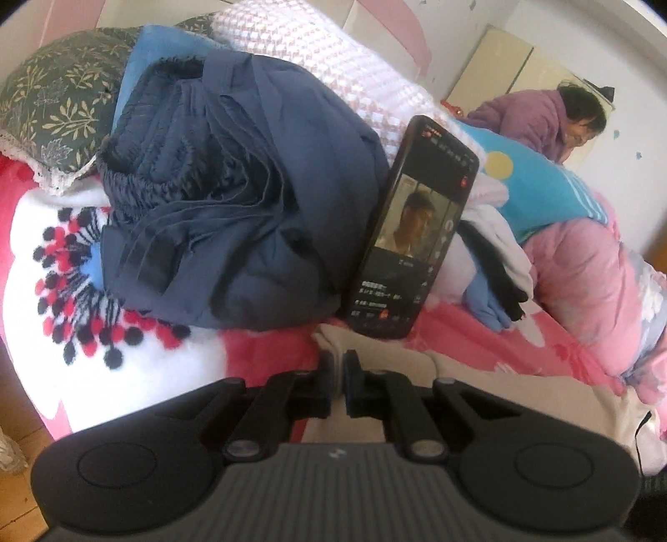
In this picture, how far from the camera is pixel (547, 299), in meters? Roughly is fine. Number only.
0.51

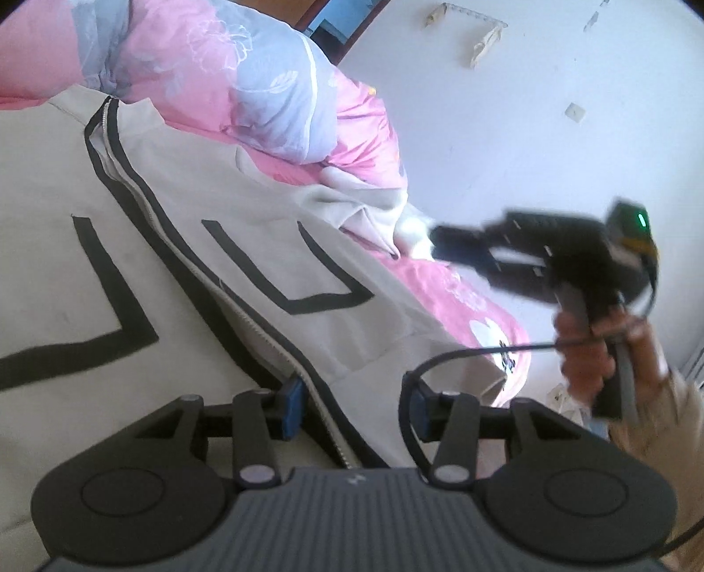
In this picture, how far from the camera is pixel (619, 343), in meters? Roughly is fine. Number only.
0.17

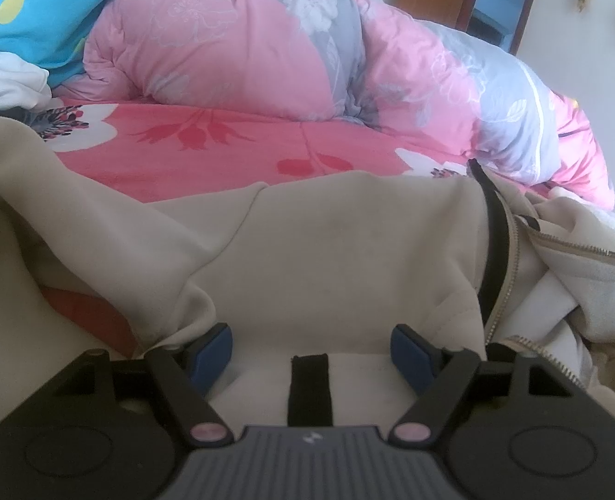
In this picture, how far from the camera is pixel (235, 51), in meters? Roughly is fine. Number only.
0.42

